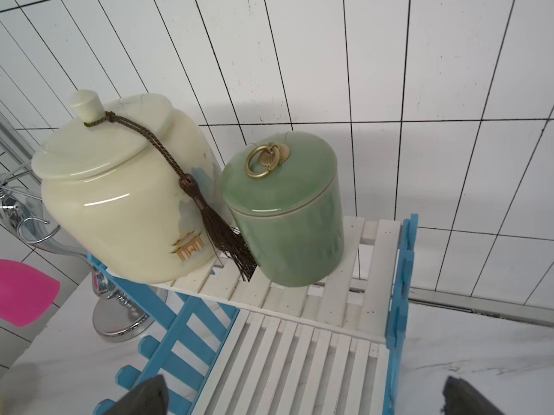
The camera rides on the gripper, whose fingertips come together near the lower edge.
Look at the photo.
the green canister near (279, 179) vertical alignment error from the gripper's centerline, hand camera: up: 4 centimetres
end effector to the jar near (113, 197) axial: 11 centimetres
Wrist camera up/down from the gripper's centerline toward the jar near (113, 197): up
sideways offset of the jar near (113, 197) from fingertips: left: 13 centimetres
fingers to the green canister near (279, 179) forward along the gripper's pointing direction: 11 centimetres
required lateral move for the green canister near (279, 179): left
